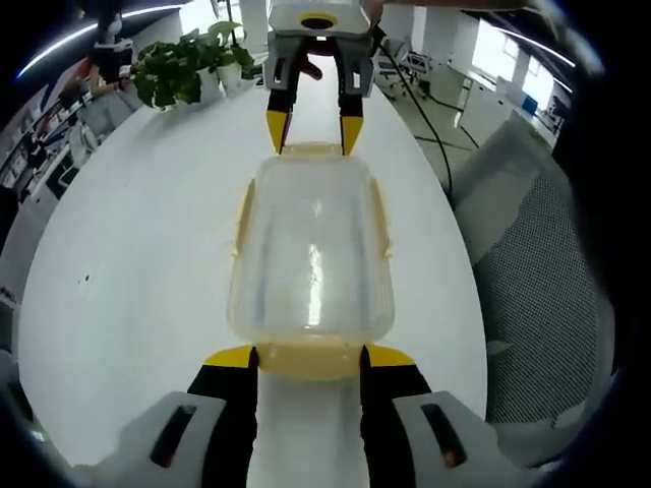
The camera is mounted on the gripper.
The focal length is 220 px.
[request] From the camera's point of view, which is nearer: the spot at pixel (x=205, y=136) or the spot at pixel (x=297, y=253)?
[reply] spot at pixel (x=297, y=253)
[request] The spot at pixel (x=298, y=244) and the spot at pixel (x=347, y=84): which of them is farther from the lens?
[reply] spot at pixel (x=298, y=244)
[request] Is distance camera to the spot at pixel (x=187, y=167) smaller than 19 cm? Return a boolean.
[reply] false
